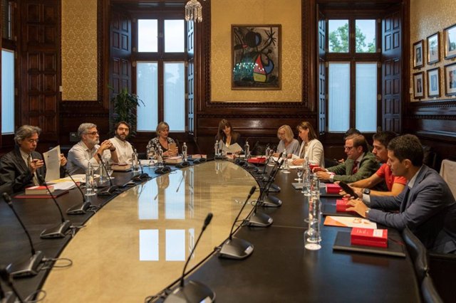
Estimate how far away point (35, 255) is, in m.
1.810
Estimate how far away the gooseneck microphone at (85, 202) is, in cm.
295.5
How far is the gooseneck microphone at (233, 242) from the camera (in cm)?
204.4
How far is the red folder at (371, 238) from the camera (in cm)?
212.1
